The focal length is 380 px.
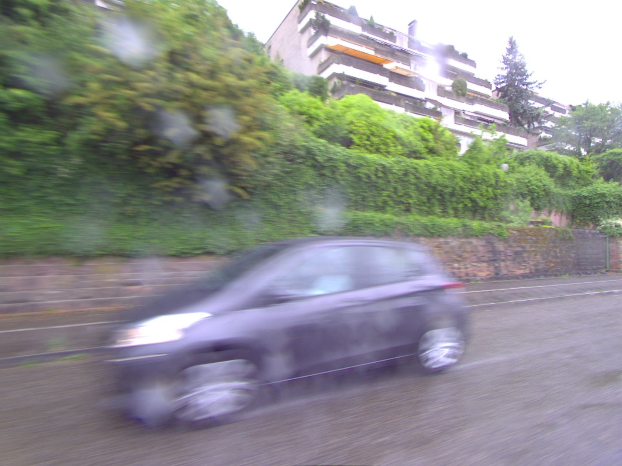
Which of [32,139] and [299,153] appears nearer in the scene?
[32,139]

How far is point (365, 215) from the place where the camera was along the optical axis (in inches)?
429

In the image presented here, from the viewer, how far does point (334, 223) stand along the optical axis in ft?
33.9

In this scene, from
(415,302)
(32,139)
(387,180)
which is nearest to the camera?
(415,302)

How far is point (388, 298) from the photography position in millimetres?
3828

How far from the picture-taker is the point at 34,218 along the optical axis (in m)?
7.58

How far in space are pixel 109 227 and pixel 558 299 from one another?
10677 millimetres

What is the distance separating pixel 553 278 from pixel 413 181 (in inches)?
245

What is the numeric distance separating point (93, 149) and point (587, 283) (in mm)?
14447

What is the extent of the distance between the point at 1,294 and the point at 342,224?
7.24 metres

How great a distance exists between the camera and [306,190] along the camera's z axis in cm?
1053

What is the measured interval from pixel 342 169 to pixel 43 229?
281 inches

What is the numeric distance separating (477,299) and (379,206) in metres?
7.69

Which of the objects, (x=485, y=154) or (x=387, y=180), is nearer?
(x=387, y=180)

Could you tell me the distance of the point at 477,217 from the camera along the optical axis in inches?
569

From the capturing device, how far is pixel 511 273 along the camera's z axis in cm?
1345

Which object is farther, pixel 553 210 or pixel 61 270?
pixel 553 210

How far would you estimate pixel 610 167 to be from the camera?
2067 centimetres

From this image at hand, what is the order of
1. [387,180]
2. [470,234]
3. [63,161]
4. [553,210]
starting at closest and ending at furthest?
[63,161]
[387,180]
[470,234]
[553,210]

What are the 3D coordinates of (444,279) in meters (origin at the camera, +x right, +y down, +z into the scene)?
(1.57, 0.53, 4.38)

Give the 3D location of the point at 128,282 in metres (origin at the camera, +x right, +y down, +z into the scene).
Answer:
(-3.66, 0.96, 7.97)

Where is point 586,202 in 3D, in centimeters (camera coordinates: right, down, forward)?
(1422, -149, 1886)

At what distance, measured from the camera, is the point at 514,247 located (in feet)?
45.7
